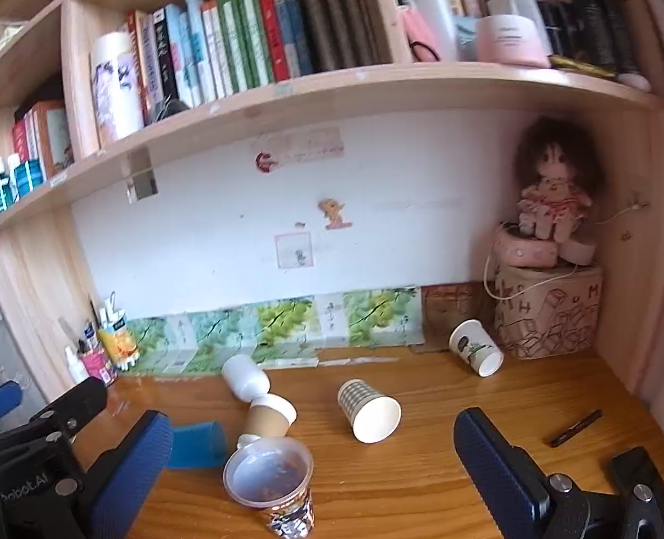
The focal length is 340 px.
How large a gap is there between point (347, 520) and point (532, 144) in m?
0.626

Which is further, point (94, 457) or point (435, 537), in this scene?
point (94, 457)

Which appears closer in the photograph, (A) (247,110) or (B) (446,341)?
(A) (247,110)

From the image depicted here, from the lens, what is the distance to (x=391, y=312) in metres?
0.677

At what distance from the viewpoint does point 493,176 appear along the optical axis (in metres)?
0.567

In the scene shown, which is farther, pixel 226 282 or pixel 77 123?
pixel 226 282

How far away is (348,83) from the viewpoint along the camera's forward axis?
28.1cm

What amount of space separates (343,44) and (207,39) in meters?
0.195

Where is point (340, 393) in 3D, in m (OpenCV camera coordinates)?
(0.014, 0.180, 0.474)

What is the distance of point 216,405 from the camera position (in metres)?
0.547

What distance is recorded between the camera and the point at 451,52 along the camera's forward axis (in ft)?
0.945

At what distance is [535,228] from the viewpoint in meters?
0.516

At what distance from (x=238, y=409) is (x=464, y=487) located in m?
0.387

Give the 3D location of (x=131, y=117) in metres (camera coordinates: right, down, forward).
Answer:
(-0.248, -0.202, 0.345)

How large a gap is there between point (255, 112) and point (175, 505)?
19.83 inches

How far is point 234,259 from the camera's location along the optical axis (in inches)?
26.47

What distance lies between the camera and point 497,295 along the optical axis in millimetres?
592

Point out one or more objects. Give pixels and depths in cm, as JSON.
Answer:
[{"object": "doll", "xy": [552, 189], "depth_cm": 47.6}, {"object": "pen holder", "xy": [109, 346], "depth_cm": 66.1}, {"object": "brown-sleeved paper cup", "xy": [267, 418], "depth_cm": 42.1}, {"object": "dark pen", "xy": [576, 428], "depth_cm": 34.2}, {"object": "patterned box", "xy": [549, 313], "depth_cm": 49.2}]
